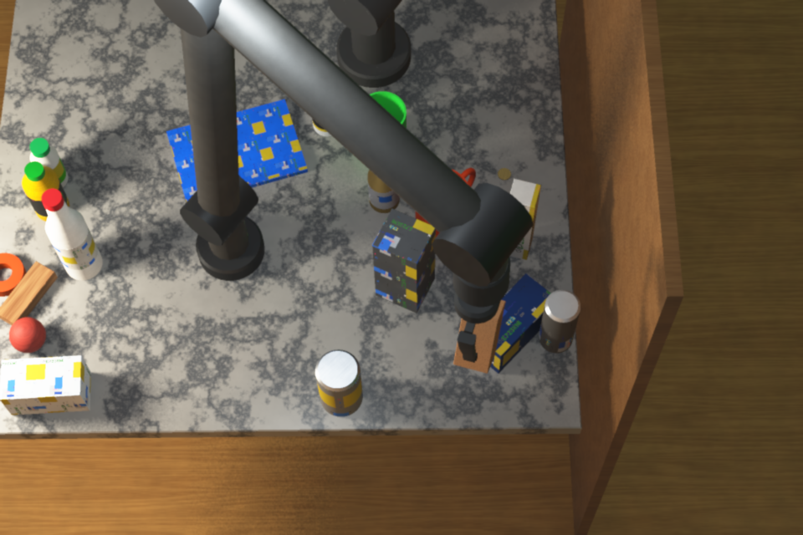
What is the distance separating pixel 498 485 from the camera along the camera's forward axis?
2.89 m

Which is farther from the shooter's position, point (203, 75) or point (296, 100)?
point (203, 75)

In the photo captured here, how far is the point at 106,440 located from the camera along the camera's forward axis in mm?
2936

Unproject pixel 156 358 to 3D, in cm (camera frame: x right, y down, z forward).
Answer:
(-38.3, 14.2, 231.4)

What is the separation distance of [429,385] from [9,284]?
68.6 centimetres

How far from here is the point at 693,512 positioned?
2.86 metres

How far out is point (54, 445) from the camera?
9.624ft

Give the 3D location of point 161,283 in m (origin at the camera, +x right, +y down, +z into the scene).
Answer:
(-0.385, 0.026, 2.368)

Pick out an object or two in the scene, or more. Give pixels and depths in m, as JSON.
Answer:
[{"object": "bottle", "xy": [39, 183], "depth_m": 2.322}, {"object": "can", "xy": [339, 383], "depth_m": 2.164}]

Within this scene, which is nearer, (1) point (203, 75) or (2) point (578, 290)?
(1) point (203, 75)

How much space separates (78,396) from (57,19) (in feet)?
2.40

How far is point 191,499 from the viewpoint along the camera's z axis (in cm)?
288.4

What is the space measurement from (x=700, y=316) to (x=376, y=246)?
3.537 ft

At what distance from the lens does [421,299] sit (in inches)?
91.83

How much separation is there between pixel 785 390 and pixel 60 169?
1492mm

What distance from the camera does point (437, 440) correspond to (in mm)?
2929

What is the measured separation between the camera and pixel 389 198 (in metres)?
2.37

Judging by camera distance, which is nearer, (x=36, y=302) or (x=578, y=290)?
(x=36, y=302)
